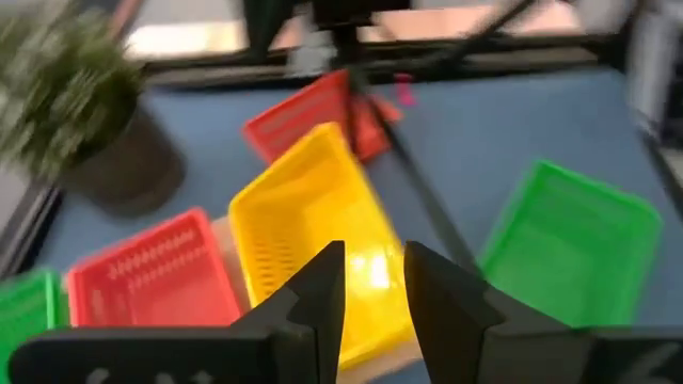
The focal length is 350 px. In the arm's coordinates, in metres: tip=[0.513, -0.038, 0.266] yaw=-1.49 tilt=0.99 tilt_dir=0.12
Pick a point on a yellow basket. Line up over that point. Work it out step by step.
Yellow basket: at (306, 206)
Spot straight below the gripper: (373, 371)
Error right in the image: about -0.056 m
Error up in the image: about 0.134 m
Image right, in the arm's axes = (cos(yaw), sin(yaw)) = (cos(-1.49), sin(-1.49)) = (0.081, -0.997)
Image up, in the arm's axes = (-sin(yaw), cos(yaw)) = (0.997, 0.081)
Move = error right * image right + error up * image up = -0.056 * (0.081, -0.997) + 0.134 * (0.997, 0.081) = (0.129, 0.067) m
New position = tip + move = (0.513, -0.038) + (0.129, 0.067) = (0.642, 0.029) m
Distance to move = sqrt(0.129^2 + 0.067^2) = 0.145 m
Lined up before the move (within 0.02 m)? 0.145 >= 0.02, so no
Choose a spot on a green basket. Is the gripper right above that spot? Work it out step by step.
Green basket: at (572, 244)
Spot straight below the gripper: (373, 371)
Error right in the image: about 0.210 m
Error up in the image: about 0.120 m
Image right, in the arm's axes = (cos(yaw), sin(yaw)) = (cos(-1.49), sin(-1.49)) = (0.081, -0.997)
Image up, in the arm's axes = (-sin(yaw), cos(yaw)) = (0.997, 0.081)
Move = error right * image right + error up * image up = 0.210 * (0.081, -0.997) + 0.120 * (0.997, 0.081) = (0.137, -0.200) m
New position = tip + move = (0.513, -0.038) + (0.137, -0.200) = (0.650, -0.238) m
Distance to move = sqrt(0.137^2 + (-0.200)^2) = 0.242 m
Lined up (within 0.02 m)? 0.242 >= 0.02, so no
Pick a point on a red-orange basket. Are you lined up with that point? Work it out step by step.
Red-orange basket: at (153, 283)
Spot straight below the gripper: (373, 371)
Error right in the image: about -0.199 m
Error up in the image: about 0.072 m
Image right, in the arm's axes = (cos(yaw), sin(yaw)) = (cos(-1.49), sin(-1.49)) = (0.081, -0.997)
Image up, in the arm's axes = (-sin(yaw), cos(yaw)) = (0.997, 0.081)
Move = error right * image right + error up * image up = -0.199 * (0.081, -0.997) + 0.072 * (0.997, 0.081) = (0.056, 0.204) m
New position = tip + move = (0.513, -0.038) + (0.056, 0.204) = (0.569, 0.166) m
Distance to move = sqrt(0.056^2 + 0.204^2) = 0.212 m
Lined up (within 0.02 m)? 0.212 >= 0.02, so no
